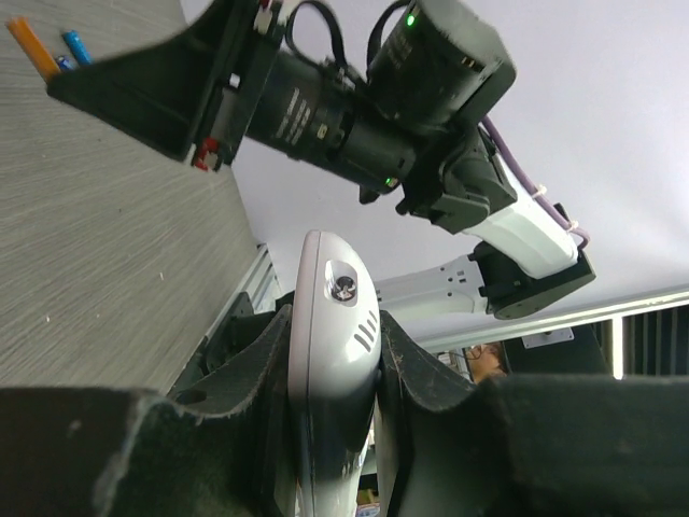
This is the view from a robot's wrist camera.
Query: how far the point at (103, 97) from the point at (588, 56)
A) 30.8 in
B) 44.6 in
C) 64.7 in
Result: A) 30.8 in
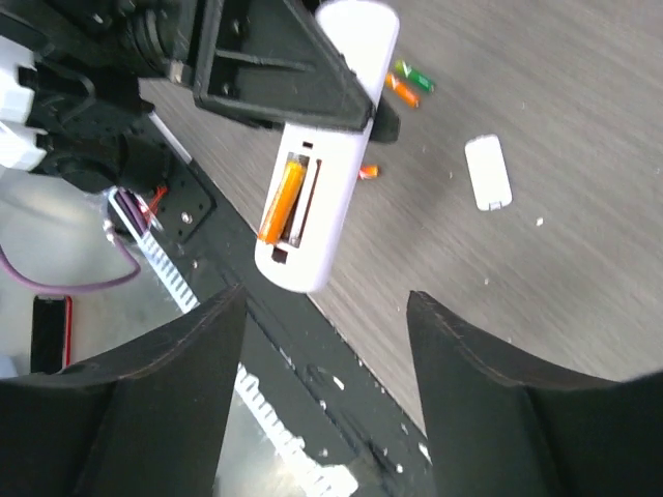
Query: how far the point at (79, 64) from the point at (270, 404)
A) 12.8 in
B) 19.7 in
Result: A) 12.8 in
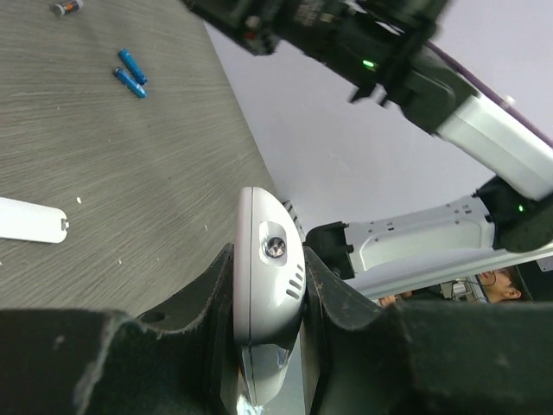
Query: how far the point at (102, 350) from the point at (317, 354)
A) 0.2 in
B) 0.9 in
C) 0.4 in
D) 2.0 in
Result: D) 2.0 in
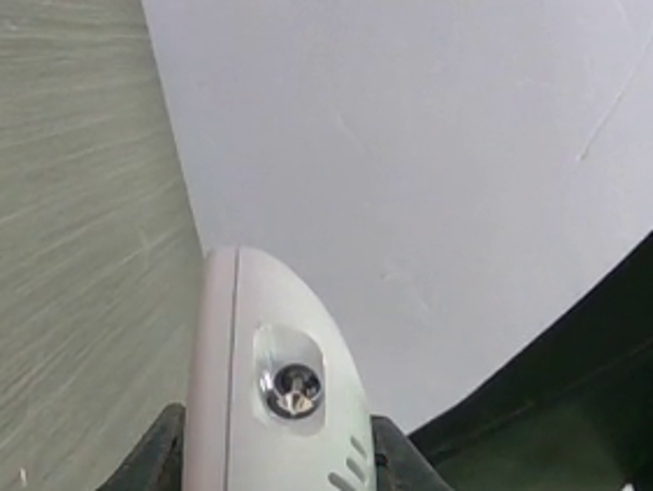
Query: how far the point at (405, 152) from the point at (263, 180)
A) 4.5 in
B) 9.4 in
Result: A) 4.5 in
